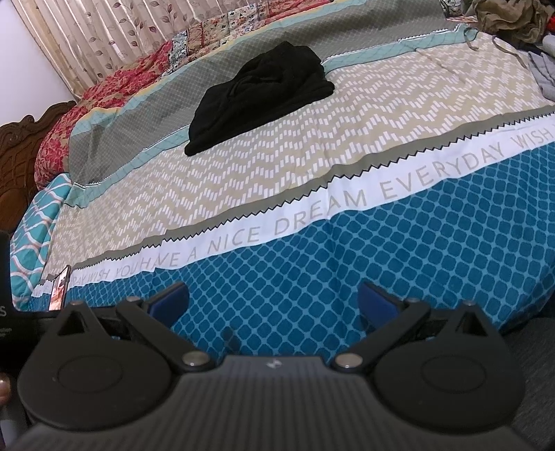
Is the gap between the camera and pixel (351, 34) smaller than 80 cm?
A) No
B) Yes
B
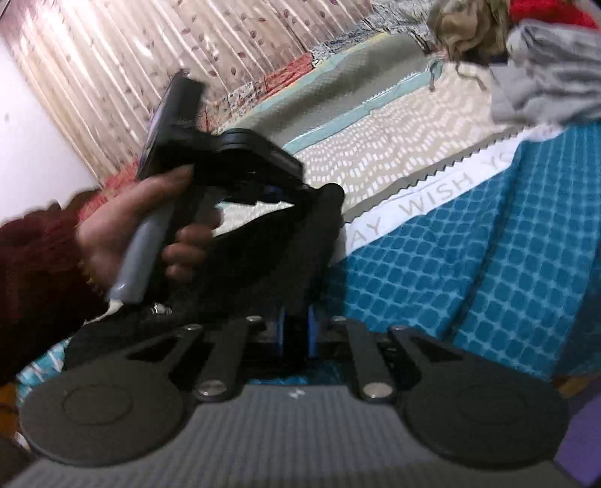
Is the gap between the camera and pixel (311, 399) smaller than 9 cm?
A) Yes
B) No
A
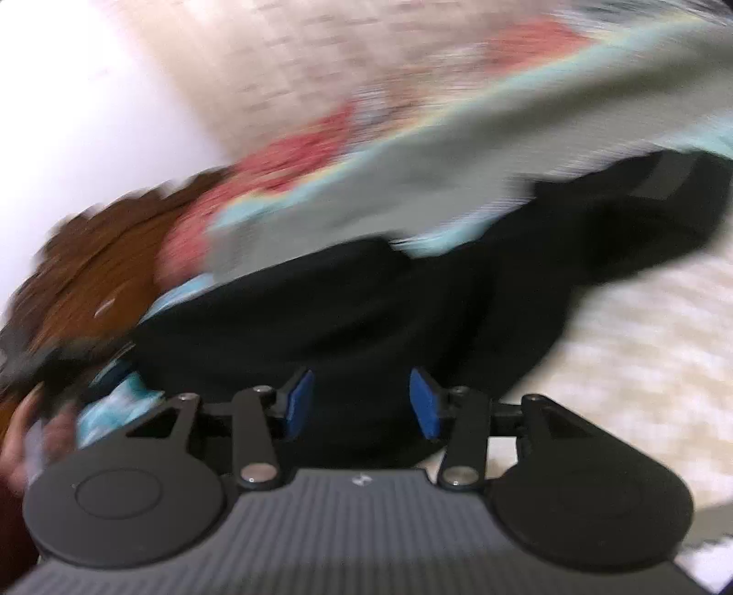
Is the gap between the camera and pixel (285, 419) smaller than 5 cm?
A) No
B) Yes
A
